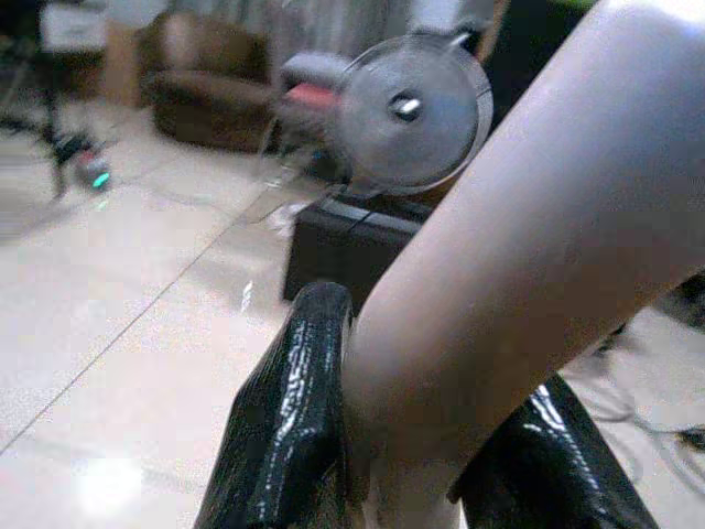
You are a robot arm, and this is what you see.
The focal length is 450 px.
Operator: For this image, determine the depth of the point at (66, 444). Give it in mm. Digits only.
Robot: 807
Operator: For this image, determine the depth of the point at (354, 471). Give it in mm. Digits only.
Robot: 66
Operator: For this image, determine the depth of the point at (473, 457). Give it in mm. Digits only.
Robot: 61
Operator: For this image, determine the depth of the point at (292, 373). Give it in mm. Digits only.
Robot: 60
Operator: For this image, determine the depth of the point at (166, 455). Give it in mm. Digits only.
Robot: 823
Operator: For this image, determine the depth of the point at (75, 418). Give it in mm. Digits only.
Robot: 849
